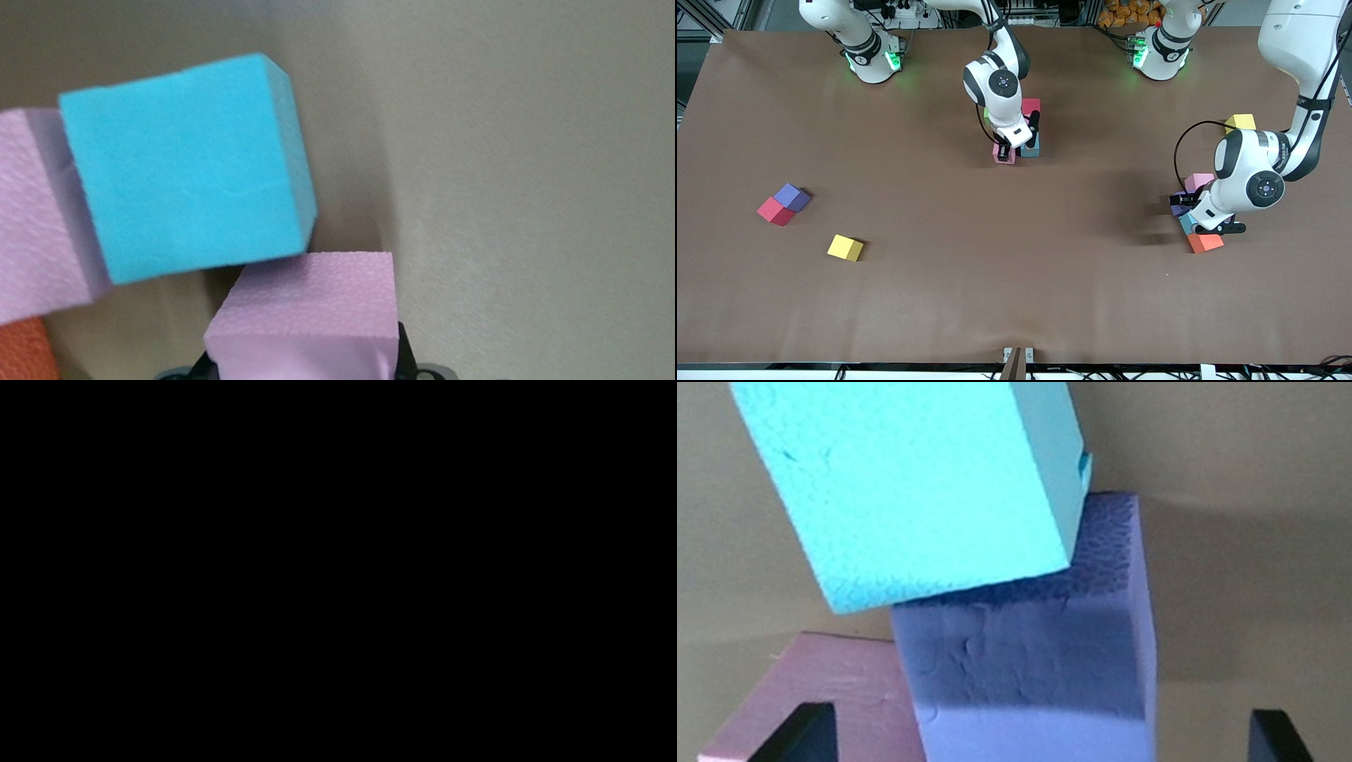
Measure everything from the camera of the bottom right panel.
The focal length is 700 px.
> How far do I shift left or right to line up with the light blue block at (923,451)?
0.024 m to the left
